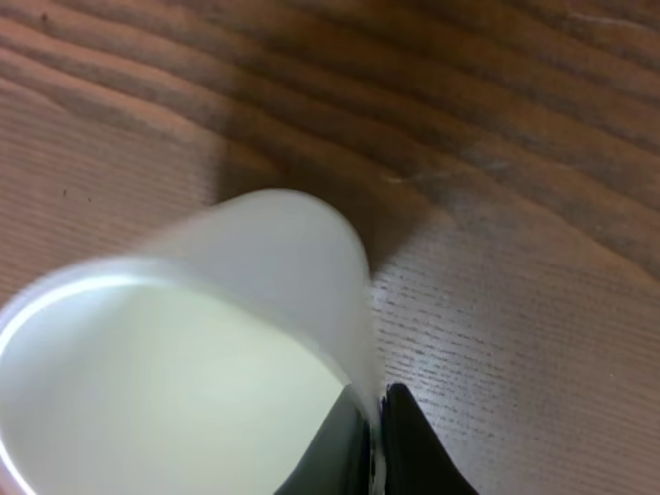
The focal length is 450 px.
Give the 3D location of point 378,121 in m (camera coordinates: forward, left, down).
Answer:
(0.138, -0.015, -0.039)

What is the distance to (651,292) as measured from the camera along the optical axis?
0.472 feet

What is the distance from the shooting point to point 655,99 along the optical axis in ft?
0.399

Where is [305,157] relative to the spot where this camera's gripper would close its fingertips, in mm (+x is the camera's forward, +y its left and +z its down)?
(52, 14, -63)

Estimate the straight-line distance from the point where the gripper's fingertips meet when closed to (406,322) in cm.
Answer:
7.3

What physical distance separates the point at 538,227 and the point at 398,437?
10.1 centimetres

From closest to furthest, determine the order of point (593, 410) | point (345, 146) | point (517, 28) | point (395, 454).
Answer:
point (395, 454) → point (517, 28) → point (345, 146) → point (593, 410)

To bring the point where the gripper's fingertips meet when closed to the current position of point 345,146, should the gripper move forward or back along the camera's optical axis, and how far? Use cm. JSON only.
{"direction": "forward", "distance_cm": 4.8}

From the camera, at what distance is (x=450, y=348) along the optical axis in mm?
166

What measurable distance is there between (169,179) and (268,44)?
5.7 centimetres

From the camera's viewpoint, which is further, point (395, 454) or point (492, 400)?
point (492, 400)

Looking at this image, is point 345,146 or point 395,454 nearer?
point 395,454

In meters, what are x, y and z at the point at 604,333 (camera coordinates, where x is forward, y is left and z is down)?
(0.153, -0.099, 0.031)

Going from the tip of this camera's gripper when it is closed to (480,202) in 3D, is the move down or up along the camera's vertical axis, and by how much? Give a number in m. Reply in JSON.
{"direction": "up", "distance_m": 0.049}

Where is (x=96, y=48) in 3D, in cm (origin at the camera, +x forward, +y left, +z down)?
(14.5, 7.3, -6.2)

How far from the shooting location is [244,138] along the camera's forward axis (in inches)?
5.82

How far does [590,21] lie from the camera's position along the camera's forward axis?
0.385 feet

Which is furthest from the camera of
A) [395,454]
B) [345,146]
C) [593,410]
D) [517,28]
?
[593,410]

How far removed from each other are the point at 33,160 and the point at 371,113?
0.120 meters

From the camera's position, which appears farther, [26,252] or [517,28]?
[26,252]

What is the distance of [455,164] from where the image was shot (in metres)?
0.139

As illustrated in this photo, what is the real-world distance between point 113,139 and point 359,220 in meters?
0.088

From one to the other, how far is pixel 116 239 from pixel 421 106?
0.120m

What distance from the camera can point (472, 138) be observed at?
0.135 m

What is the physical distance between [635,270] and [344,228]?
0.327 ft

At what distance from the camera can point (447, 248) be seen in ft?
0.495

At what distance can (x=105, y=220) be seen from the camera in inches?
6.68
